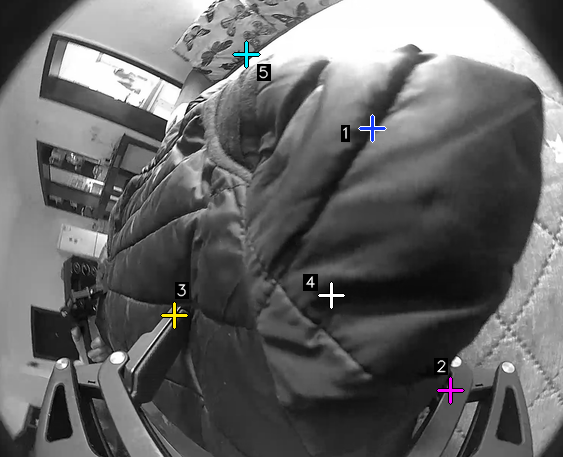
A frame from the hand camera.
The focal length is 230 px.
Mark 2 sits 0.044m from the camera.
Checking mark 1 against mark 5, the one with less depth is mark 1.
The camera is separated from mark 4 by 0.059m.
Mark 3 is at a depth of 0.101m.
